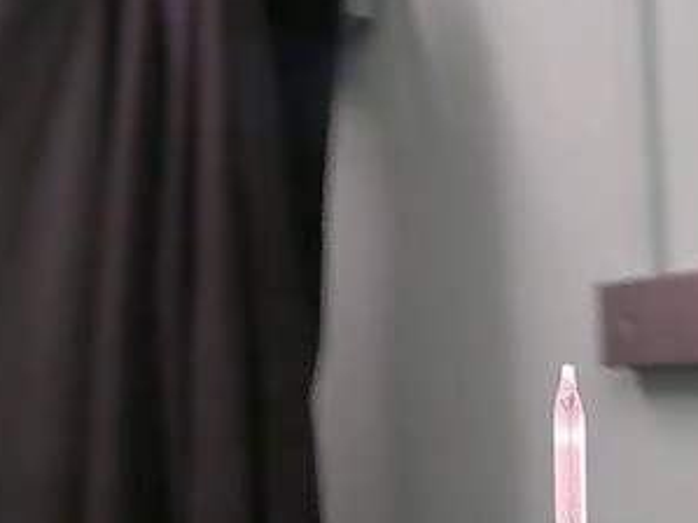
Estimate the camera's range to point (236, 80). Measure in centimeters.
115.1 centimeters
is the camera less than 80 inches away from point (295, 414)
yes
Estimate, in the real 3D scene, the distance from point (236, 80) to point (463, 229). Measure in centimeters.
33.6 centimeters
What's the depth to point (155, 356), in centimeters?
120.4 centimeters
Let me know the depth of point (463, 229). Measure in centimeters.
122.5 centimeters
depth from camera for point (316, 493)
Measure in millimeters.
1067 millimeters
